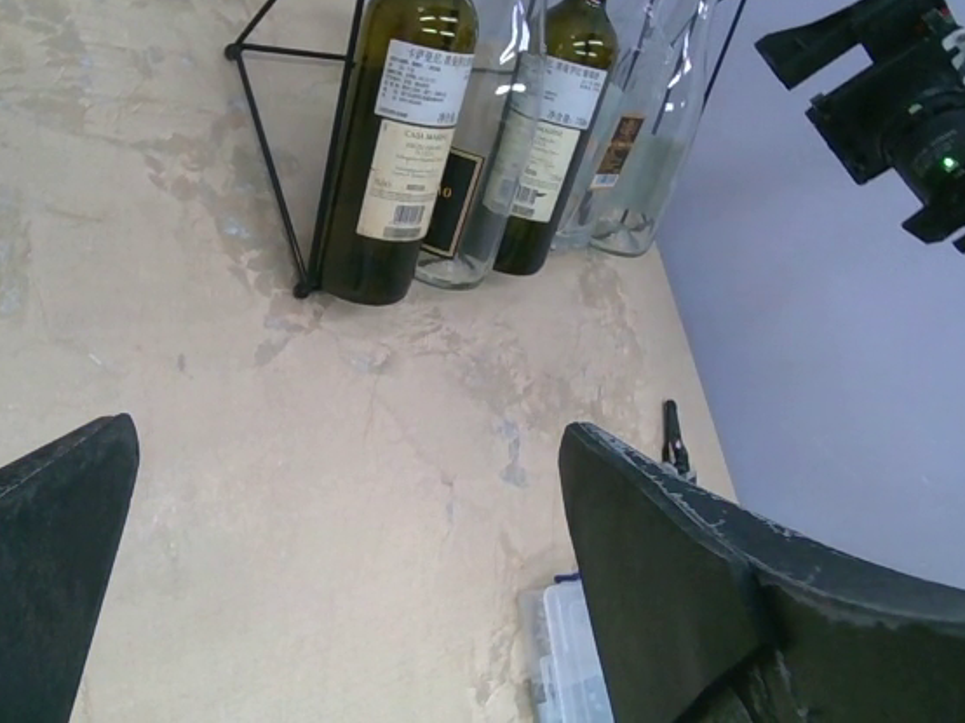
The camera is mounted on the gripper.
Centering the tool tip on the rack at (310, 274) calls for a sideways translation of 44 millimetres to the left.
The wine bottle at (418, 30) sits 351 millimetres from the gripper's fingertips.
Counting only the direction the gripper points, the rack at (310, 274) is ahead of the jaw tips by 289 millimetres.
